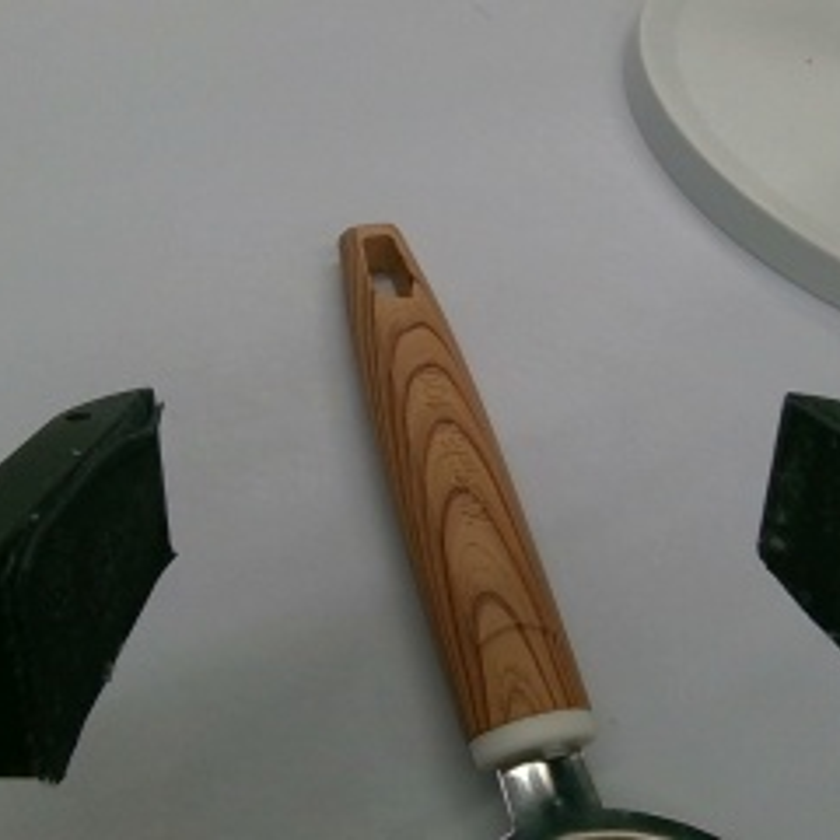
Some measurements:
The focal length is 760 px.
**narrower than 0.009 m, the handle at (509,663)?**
no

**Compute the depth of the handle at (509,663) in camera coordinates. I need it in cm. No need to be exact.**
roughly 12 cm

